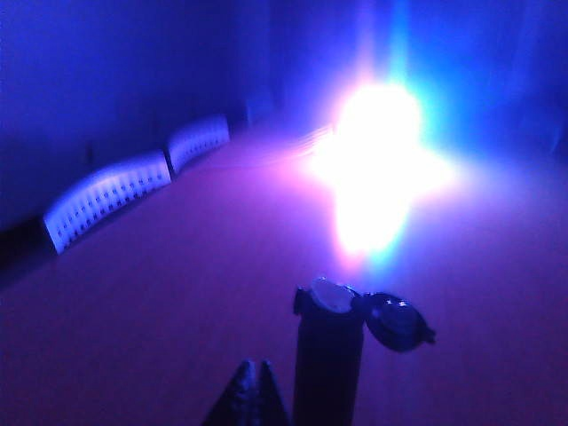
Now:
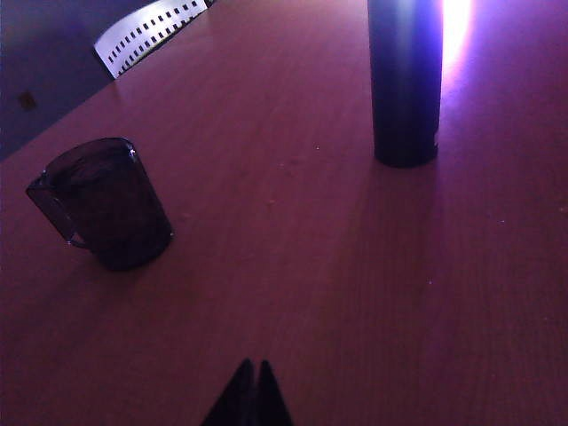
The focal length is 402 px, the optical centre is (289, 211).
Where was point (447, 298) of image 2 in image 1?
out of view
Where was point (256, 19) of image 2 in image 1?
[208, 212]
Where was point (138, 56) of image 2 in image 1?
[84, 230]
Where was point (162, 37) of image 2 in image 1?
[112, 210]
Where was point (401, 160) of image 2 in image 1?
out of view
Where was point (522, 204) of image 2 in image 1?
out of view
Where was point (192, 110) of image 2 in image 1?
[120, 330]
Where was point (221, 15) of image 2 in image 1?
[176, 196]
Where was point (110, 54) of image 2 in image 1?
[54, 230]
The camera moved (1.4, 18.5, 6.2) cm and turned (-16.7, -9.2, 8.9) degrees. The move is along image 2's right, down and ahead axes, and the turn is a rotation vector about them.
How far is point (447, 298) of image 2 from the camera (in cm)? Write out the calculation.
In image 1: out of view, so can't triangulate
Depth ≈ 29.0 cm
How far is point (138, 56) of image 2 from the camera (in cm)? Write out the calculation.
In image 1: (84, 230)
Lens distortion: small
With the camera's turn undone = (84, 230) rotated by (16.7, 9.2, -8.9) degrees = (153, 139)
Disparity in y = 139 − 56 = 83 px
Pixels from centre = 139 − 211 = -72 px
Depth = (focal length × move down − pixels from centre × move ahead) / disparity = (402 × 18.5 − (-72) × 6.2) / 83 = (7437 − (-446.4)) / 83 = 7883.4 / 83 = 95.0 cm
